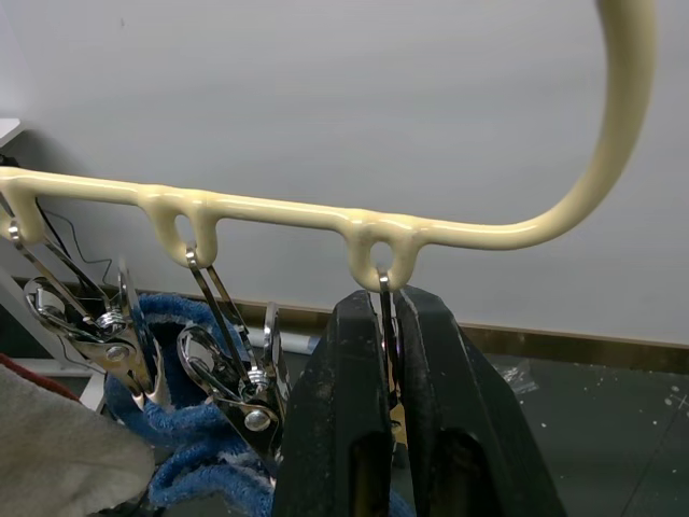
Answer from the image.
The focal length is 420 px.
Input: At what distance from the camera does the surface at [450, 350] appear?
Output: 7.2 centimetres
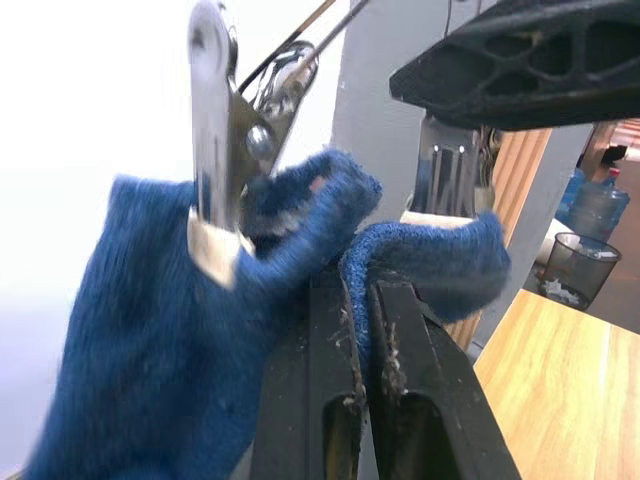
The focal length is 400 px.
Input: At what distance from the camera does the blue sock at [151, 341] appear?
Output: 10.0 centimetres
